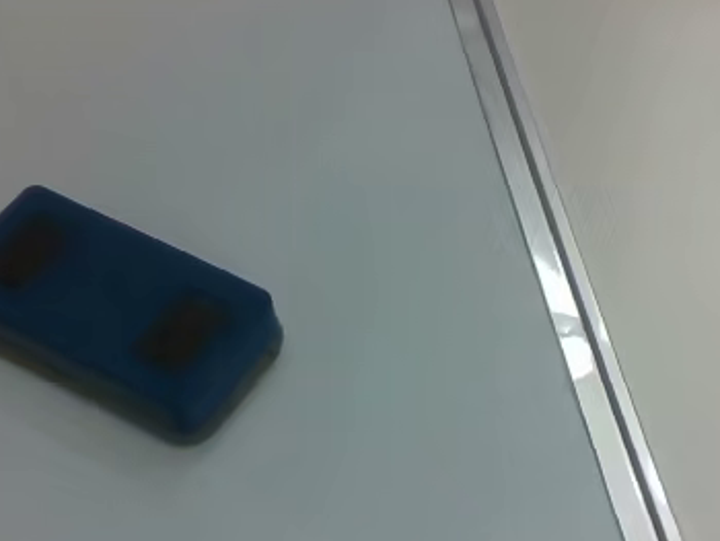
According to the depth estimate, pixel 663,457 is 0.39 meters from the camera.
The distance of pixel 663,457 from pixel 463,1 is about 0.24 meters.
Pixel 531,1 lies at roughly 0.54 meters from the camera.
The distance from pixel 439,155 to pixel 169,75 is 0.12 meters.
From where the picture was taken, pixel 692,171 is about 0.47 meters away.
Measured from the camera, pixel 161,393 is 0.39 meters away.
